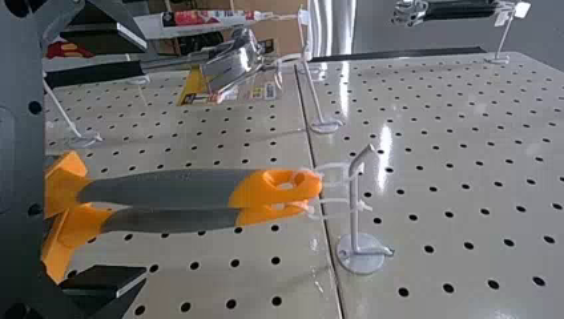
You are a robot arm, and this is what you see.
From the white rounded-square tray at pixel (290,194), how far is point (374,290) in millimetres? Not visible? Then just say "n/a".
n/a
Please give distance of the metal hook at pixel (355,213) from point (311,277). In millimetres, please. Not visible? Then just say "n/a".
59 mm
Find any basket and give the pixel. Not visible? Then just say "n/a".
n/a
I want the one farther from the camera, point (228,100) or point (475,278).
point (228,100)
What's the camera depth reading for point (113,114) in millimetres?
389 mm
